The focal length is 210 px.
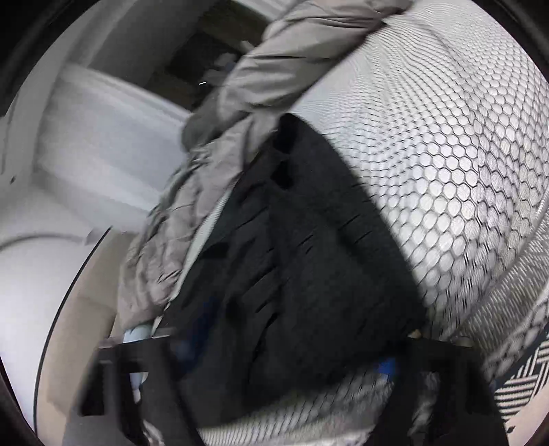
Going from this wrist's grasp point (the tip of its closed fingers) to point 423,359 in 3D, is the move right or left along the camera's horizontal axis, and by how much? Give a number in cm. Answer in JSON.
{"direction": "right", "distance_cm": 5.1}

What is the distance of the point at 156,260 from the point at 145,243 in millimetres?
166

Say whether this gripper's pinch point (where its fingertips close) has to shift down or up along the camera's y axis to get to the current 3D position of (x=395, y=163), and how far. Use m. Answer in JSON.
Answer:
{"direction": "up", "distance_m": 0.093}

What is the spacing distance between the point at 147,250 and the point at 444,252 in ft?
3.843

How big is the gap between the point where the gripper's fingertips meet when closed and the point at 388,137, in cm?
16.5

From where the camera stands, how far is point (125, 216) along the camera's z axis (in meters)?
1.892

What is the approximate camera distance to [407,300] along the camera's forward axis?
9.6 cm

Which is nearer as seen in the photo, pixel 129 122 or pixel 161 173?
pixel 129 122

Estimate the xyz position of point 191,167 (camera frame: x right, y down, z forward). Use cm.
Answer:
(-35.6, -26.0, 75.4)

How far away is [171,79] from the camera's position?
2.714 m

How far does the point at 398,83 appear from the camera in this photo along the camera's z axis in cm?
17.1

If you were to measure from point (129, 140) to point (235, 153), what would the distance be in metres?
1.688

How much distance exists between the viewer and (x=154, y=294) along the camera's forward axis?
2.565ft

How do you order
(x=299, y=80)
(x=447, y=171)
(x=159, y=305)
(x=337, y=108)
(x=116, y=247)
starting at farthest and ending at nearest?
(x=116, y=247)
(x=159, y=305)
(x=299, y=80)
(x=337, y=108)
(x=447, y=171)

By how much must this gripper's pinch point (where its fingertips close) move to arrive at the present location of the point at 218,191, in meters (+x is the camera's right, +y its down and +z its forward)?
(-0.212, -0.175, 0.550)

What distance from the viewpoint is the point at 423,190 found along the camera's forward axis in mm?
118

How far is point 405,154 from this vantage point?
5.55 inches

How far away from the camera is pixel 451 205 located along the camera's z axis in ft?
0.314

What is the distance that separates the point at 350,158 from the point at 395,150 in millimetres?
55

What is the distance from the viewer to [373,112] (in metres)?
0.197

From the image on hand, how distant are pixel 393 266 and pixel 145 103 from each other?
2039mm

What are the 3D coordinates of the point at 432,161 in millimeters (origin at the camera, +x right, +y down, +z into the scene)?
(110, -51, 116)

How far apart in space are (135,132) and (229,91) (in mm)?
1609

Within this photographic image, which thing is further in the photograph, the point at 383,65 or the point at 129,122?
the point at 129,122

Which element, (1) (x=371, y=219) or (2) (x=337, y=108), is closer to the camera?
(1) (x=371, y=219)

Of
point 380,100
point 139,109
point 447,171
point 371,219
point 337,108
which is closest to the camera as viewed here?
point 447,171

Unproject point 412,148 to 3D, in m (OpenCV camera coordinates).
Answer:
(0.107, -0.068, 0.136)
